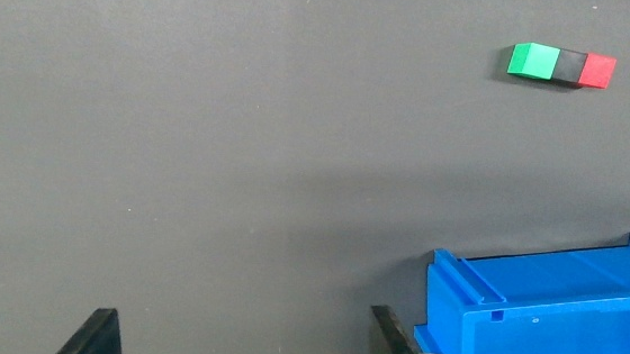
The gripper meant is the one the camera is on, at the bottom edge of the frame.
left or right of the jaws: the blue bin at pixel (509, 305)
Reply in plain English.

To bring the tool in line with the blue bin at pixel (509, 305), nudge it right.

find the forward offset of the blue bin at pixel (509, 305) from the fingertips along the approach axis
Reply in plain English.

The approach depth from the fingertips to the blue bin at pixel (509, 305) is about 28 cm.

